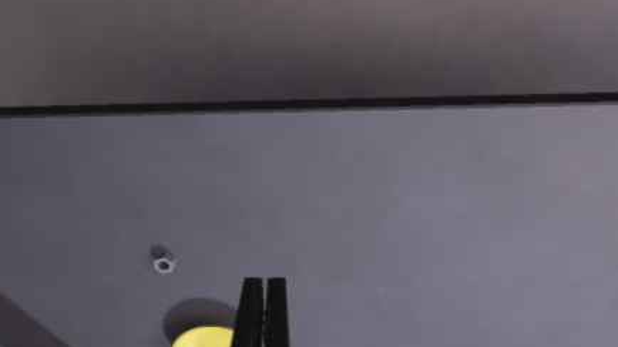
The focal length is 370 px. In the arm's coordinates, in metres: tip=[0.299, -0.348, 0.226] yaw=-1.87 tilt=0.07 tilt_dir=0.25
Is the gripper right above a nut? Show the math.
Nut: pixel (164, 266)
Going straight down, the gripper lands at: (284, 140)
Gap right in the image ≈ -0.113 m
Gap up in the image ≈ -0.124 m
Image right, in the arm's axes = (cos(yaw), sin(yaw)) = (cos(-1.87), sin(-1.87)) = (-0.295, -0.956)
Image up, in the arm's axes = (-sin(yaw), cos(yaw)) = (0.956, -0.295)
Move = gap right * image right + gap up * image up = -0.113 * (-0.295, -0.956) + (-0.124) * (0.956, -0.295) = (-0.085, 0.145) m
Target = tip + move = (0.299, -0.348) + (-0.085, 0.145) = (0.214, -0.203) m
Distance to move = sqrt((-0.085)^2 + 0.145^2) = 0.168 m
Lined up (within 0.02 m)? 0.168 >= 0.02, so no
